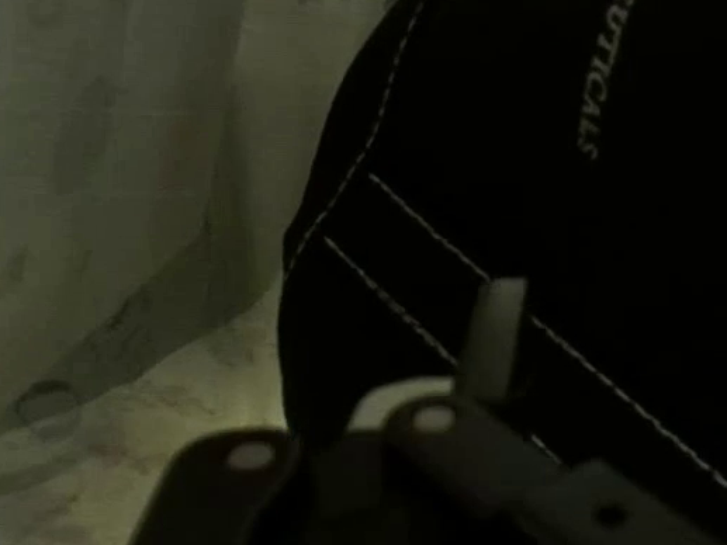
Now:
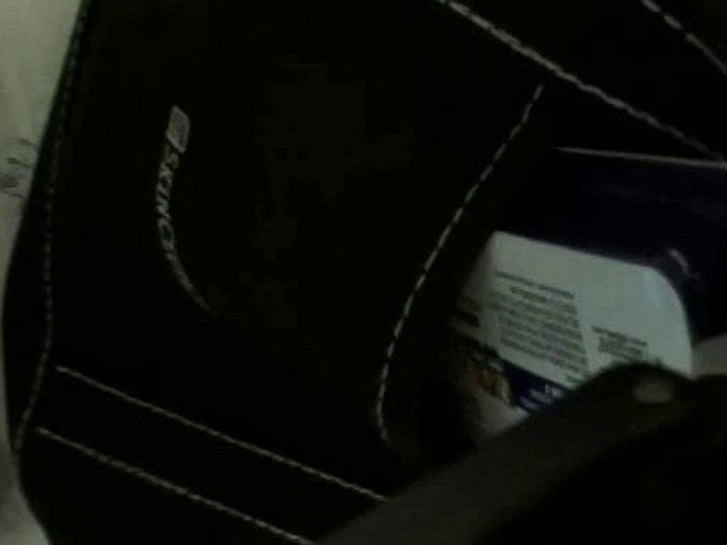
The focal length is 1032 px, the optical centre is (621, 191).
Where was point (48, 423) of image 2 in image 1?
[334, 233]
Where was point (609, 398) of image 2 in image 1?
on the gripper
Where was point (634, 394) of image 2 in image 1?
on the gripper
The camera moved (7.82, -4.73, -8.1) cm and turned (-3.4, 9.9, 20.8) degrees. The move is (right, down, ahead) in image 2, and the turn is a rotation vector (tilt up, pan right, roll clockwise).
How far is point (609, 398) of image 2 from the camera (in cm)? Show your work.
Match in image 1: it moves with the camera, so can't triangulate
Depth ≈ 11.7 cm
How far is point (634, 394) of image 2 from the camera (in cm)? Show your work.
Match in image 1: it moves with the camera, so can't triangulate
Depth ≈ 11.8 cm
